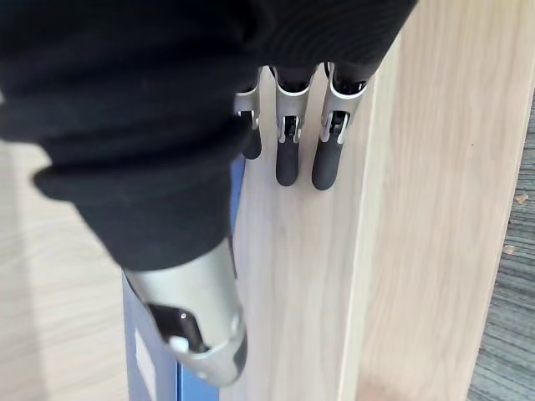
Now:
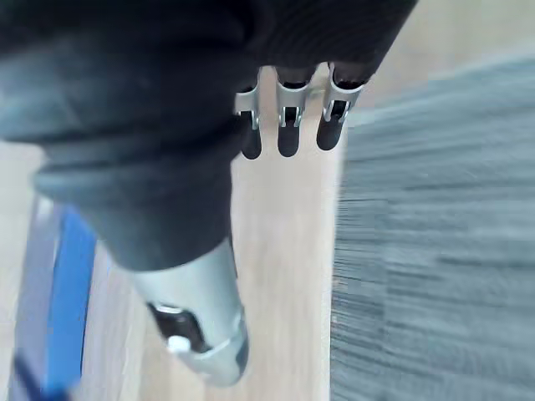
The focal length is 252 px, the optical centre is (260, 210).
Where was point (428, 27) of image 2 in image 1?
out of view
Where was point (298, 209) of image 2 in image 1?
[459, 93]
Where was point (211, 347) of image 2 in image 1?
on the gripper
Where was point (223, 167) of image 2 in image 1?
on the gripper
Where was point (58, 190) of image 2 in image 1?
on the gripper
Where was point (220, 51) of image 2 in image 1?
on the gripper
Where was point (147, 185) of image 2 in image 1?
on the gripper
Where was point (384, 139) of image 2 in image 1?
out of view
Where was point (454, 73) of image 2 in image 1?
out of view
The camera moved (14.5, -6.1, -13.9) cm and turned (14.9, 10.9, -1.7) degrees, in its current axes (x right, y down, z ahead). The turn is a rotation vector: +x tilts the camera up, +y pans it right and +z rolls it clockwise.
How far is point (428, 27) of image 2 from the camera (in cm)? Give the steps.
Match in image 1: out of view, so can't triangulate
Estimated depth ≈ 37.7 cm
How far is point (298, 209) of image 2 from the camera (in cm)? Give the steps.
Match in image 1: (459, 93)
Lens distortion: small
With the camera's turn undone = (459, 93) rotated by (-14.9, -10.9, 1.7) degrees = (382, 178)
Parallax in x = 382 − 298 = 84 px
Pixels from centre = 382 − 260 = 122 px
Depth = (focal length × move right − pixels from centre × move ahead) ÷ parallax = (252 × 14.5 − 122 × (-13.9)) ÷ 84 = (3654 − (-1695.8)) ÷ 84 = 5349.8 ÷ 84 = 63.7 cm
